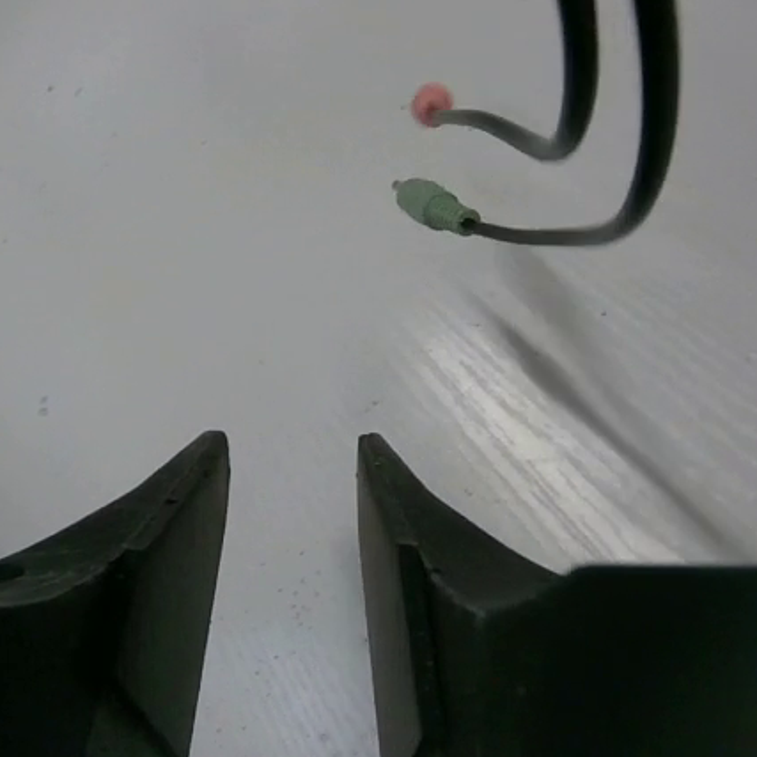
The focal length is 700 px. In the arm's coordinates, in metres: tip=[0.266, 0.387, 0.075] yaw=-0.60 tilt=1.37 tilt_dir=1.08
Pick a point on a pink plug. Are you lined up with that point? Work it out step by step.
Pink plug: pixel (431, 103)
Going straight down, the gripper lands at: (391, 510)
Error right in the image ~ 0.024 m
Error up in the image ~ 0.139 m
Image right, in the arm's axes = (cos(yaw), sin(yaw)) = (cos(-0.60), sin(-0.60)) = (0.825, -0.565)
Image up, in the arm's axes = (-sin(yaw), cos(yaw)) = (0.565, 0.825)
Move = error right * image right + error up * image up = 0.024 * (0.825, -0.565) + 0.139 * (0.565, 0.825) = (0.098, 0.101) m
Target = tip + move = (0.266, 0.387) + (0.098, 0.101) = (0.364, 0.488) m
Distance to move = sqrt(0.098**2 + 0.101**2) = 0.141 m
Lined up (within 0.02 m)? 0.141 >= 0.02, so no
